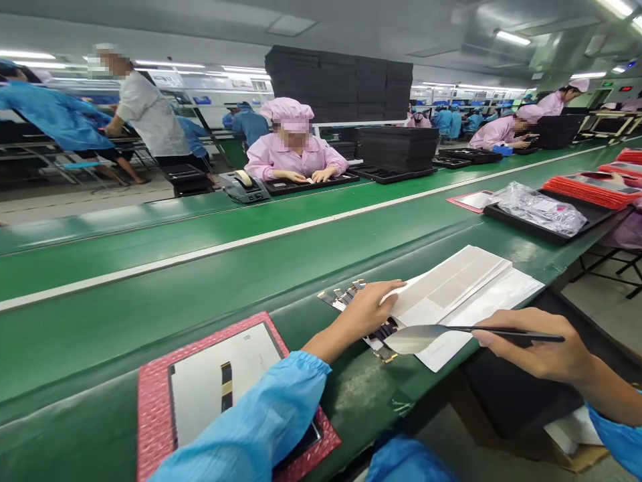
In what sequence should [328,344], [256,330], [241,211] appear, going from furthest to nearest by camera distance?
[241,211], [256,330], [328,344]

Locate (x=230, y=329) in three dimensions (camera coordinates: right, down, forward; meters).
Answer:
(-0.161, 0.224, 0.460)

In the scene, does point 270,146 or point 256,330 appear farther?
point 270,146

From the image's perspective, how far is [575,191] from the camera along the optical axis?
587mm

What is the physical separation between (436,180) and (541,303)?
1.043 meters

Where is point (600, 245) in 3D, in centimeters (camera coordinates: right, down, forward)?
(174.2, 4.5, 89.8)

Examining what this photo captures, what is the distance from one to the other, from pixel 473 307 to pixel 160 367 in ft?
1.865

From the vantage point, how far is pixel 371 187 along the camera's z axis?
3.522 ft

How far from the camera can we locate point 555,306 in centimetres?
45.1

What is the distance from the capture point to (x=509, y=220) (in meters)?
0.584

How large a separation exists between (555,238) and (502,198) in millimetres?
269

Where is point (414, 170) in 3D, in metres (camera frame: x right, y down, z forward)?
(0.519, -0.526, 1.078)

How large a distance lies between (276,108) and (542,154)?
2023 millimetres

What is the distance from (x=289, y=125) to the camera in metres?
1.030

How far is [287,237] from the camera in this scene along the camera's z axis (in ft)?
2.285

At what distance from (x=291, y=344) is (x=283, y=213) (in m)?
0.847

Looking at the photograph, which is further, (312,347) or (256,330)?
(256,330)

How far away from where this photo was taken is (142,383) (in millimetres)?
408

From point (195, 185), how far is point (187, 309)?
163.5 centimetres

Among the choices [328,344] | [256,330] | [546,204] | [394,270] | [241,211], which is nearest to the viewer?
[328,344]

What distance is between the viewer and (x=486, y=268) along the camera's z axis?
43.0 cm

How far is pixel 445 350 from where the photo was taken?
32.2 centimetres

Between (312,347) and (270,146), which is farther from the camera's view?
(270,146)
